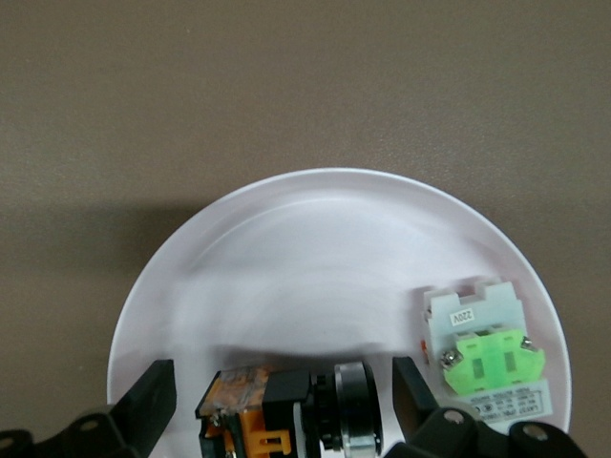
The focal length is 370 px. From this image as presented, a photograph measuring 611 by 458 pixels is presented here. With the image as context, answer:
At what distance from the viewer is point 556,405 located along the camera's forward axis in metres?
0.145

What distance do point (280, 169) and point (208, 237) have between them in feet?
0.136

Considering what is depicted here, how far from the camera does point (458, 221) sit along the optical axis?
147mm

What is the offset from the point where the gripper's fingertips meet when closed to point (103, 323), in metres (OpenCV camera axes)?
(-0.081, -0.018, 0.001)

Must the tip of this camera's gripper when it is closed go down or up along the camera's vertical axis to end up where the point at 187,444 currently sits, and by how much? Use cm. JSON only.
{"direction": "down", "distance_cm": 3.5}

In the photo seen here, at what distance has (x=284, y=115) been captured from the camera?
0.514ft

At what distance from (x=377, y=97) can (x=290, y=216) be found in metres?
0.062

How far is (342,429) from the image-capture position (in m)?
0.136

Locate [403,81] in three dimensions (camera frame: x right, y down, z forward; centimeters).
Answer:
(4.0, -6.3, 15.5)

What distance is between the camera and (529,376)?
13.3cm

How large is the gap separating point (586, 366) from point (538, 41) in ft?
0.469

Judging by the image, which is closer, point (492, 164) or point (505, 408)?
point (505, 408)

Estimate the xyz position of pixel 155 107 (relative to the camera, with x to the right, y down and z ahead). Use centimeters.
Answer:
(-6.5, -5.3, 15.7)

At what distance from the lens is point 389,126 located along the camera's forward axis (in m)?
0.156

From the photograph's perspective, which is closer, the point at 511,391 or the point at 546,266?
the point at 511,391

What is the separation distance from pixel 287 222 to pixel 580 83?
0.137 meters

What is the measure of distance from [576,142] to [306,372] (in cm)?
15.0

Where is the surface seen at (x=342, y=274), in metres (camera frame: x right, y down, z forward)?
(0.015, 0.019, 0.157)

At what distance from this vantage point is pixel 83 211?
0.527ft

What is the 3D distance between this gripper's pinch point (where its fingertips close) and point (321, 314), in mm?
29

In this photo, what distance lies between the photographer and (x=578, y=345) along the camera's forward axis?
163 millimetres

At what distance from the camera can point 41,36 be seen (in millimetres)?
155

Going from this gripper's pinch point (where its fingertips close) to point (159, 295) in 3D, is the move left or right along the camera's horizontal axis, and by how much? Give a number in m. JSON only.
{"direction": "left", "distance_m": 0.049}

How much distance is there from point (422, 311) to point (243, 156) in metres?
0.101

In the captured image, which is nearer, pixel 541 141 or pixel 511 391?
pixel 511 391
